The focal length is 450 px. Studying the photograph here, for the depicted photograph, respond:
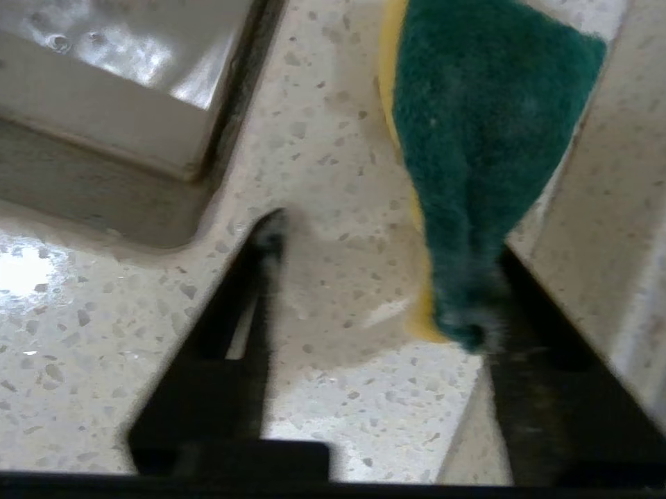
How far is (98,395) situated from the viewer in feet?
0.417

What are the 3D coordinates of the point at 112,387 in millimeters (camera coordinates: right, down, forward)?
(-63, 39, 127)

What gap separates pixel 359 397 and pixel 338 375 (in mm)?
10

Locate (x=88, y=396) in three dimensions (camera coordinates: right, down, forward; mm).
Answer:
(-70, 42, 127)

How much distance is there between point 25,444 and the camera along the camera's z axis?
12.6 cm

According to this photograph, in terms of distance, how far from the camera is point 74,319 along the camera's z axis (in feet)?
0.401

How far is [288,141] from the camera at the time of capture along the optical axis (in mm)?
121

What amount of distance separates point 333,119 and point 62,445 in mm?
121

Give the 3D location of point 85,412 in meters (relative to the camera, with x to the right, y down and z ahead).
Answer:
(-0.071, 0.047, 0.127)

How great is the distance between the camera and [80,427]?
127 mm

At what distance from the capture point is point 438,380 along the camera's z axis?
5.63 inches

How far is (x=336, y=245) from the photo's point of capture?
0.131m

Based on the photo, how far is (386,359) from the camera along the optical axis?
0.456 ft

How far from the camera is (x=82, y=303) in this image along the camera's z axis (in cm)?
12.1
